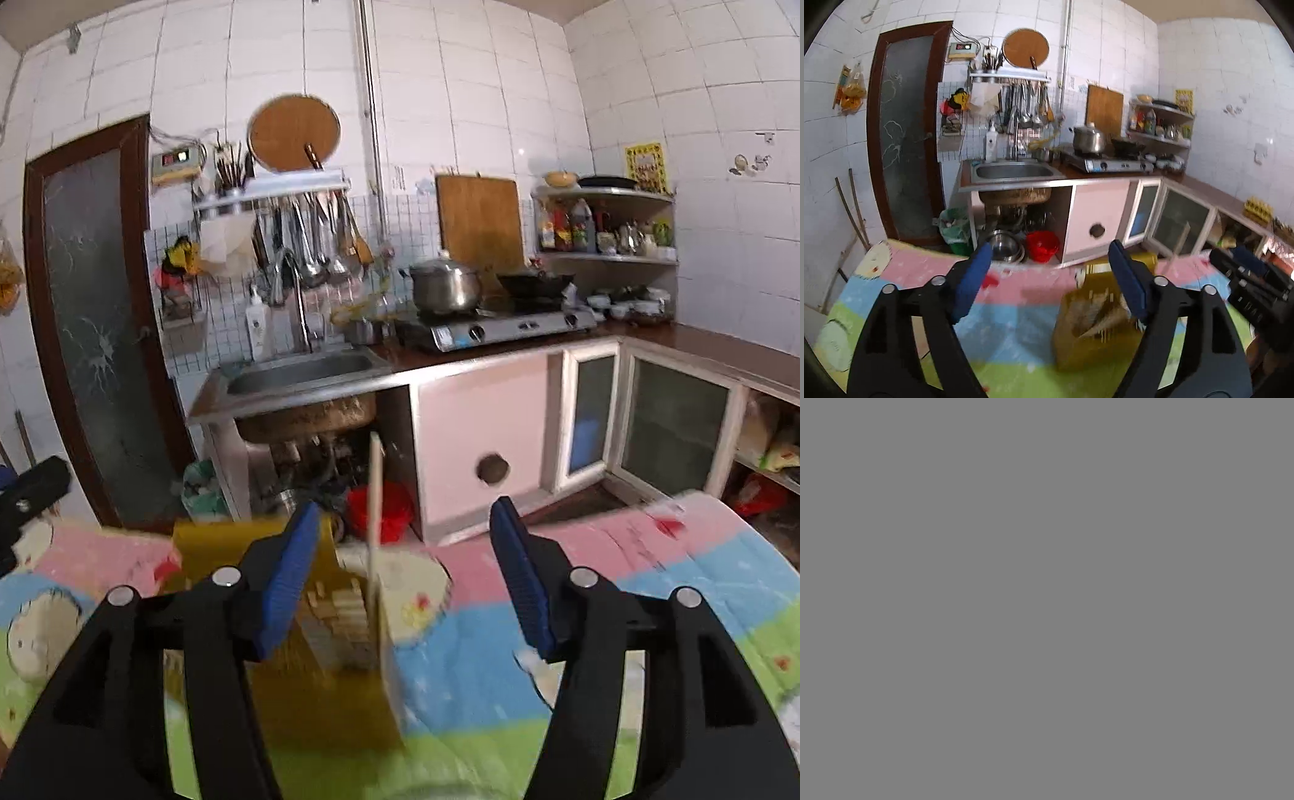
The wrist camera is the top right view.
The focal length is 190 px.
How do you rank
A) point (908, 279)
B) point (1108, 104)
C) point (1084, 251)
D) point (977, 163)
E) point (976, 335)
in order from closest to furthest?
point (976, 335) < point (908, 279) < point (977, 163) < point (1084, 251) < point (1108, 104)

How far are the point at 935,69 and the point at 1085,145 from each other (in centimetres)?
123.3

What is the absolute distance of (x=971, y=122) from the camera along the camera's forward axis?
1216 mm

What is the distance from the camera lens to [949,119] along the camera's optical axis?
101.4 cm

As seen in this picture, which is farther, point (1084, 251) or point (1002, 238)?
point (1084, 251)

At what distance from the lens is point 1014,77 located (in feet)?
3.74

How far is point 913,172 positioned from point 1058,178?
3.637ft

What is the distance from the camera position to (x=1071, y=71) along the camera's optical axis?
134.2 centimetres

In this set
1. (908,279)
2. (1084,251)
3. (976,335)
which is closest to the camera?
(976,335)

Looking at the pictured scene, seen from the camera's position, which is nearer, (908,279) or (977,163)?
(908,279)

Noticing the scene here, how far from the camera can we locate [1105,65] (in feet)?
4.68

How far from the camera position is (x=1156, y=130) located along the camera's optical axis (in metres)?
1.65

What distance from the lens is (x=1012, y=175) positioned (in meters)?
1.05

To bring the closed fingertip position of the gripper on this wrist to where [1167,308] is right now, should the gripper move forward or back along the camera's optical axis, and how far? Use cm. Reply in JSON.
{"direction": "back", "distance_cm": 7.5}

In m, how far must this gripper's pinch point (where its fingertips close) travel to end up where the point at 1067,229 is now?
1.08

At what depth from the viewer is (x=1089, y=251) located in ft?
4.67

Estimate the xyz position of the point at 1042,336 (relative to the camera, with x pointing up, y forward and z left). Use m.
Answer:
(-0.229, 0.244, 0.010)

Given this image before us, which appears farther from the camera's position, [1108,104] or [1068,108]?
[1108,104]

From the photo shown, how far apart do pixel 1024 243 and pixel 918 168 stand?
990mm

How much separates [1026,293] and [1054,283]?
61 mm

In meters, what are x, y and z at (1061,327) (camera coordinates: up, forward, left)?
(-0.158, 0.184, -0.015)

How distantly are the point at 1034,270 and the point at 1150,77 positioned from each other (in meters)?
2.35

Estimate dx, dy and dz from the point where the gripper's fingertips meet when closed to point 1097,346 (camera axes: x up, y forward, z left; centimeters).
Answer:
(-11.9, 1.1, -4.9)

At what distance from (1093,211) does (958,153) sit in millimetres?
1064

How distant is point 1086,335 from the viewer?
0.496 feet

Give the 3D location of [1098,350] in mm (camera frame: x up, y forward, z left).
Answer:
(-168, 148, -53)

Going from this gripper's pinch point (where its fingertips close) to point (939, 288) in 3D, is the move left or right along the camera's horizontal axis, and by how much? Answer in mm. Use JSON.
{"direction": "left", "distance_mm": 48}
